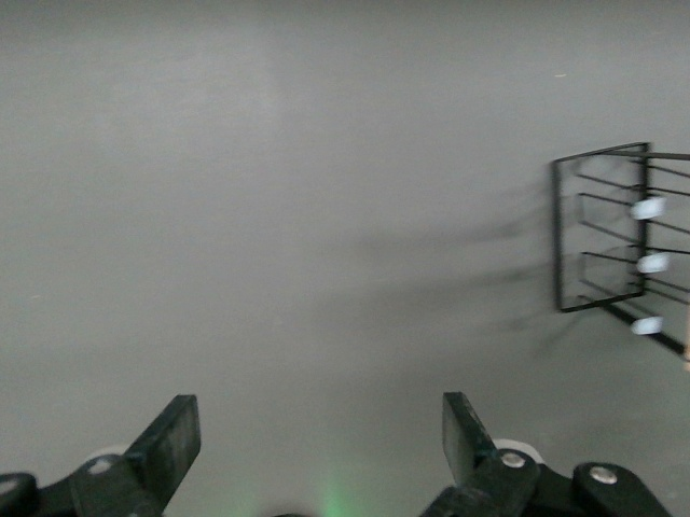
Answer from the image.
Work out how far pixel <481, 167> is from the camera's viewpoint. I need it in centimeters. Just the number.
55.9
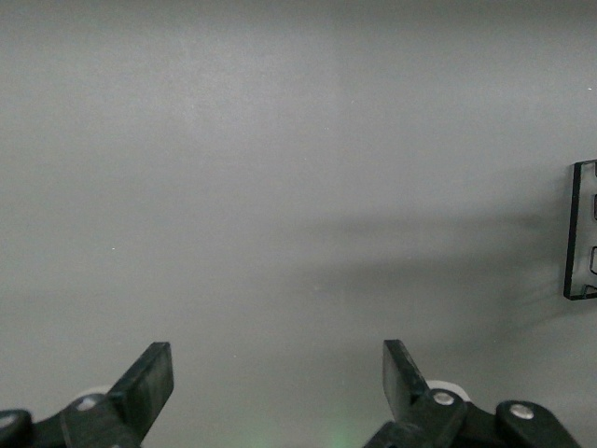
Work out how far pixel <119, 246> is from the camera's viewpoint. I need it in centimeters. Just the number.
55.8
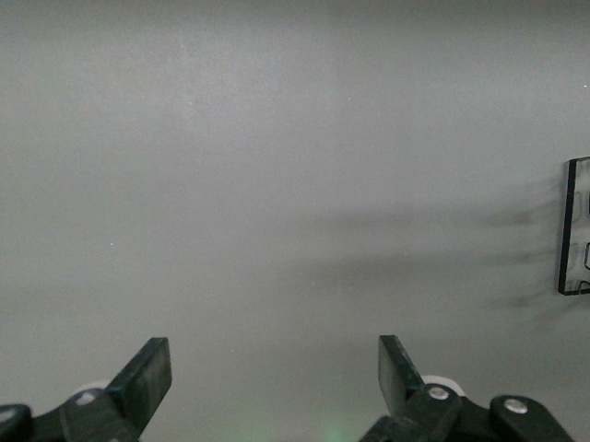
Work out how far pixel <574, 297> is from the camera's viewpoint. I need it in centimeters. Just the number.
60.0
